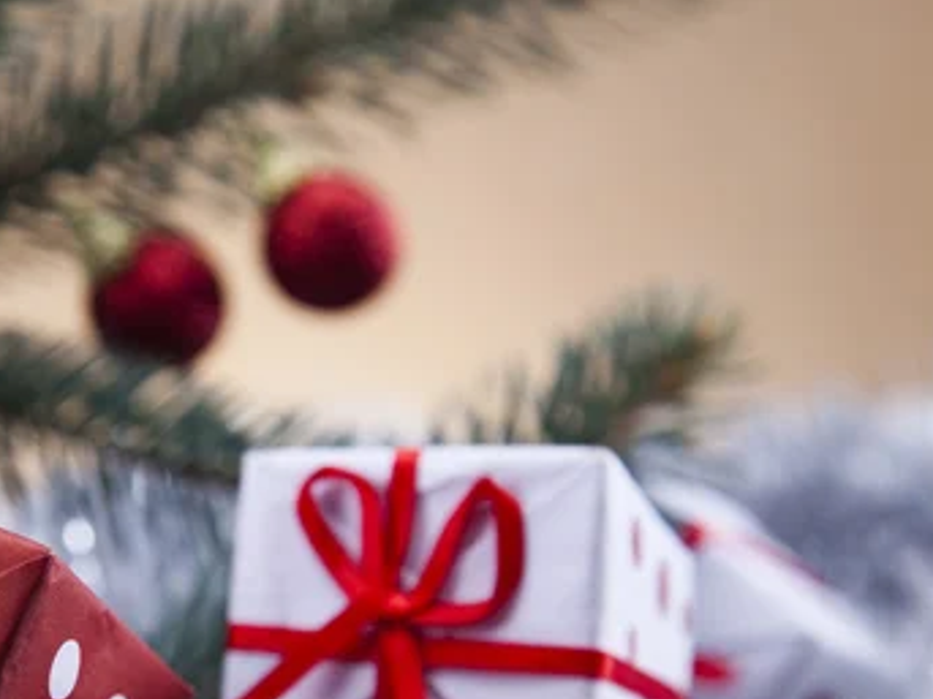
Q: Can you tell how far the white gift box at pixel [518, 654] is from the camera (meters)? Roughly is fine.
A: 0.43
